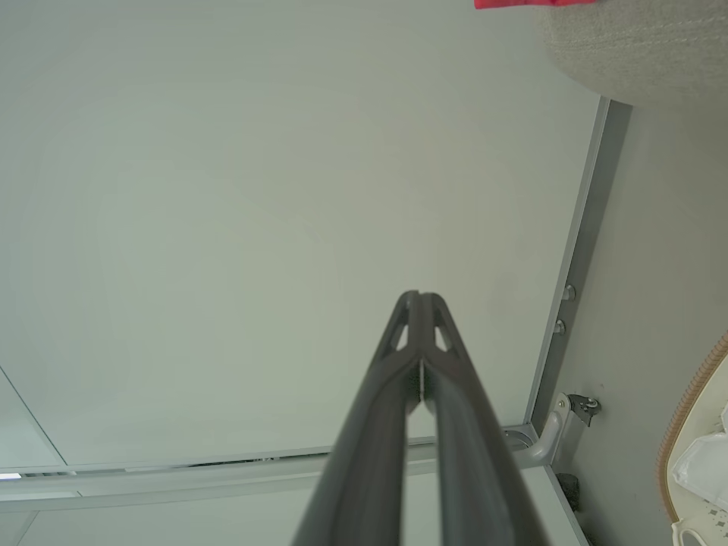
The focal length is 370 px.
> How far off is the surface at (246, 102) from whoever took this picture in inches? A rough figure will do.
25 inches
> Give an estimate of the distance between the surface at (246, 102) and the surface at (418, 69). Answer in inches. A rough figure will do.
11 inches
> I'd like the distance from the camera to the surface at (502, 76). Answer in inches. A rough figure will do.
24 inches
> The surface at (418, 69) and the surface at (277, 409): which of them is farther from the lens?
the surface at (277, 409)
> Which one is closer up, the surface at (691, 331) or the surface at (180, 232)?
the surface at (691, 331)
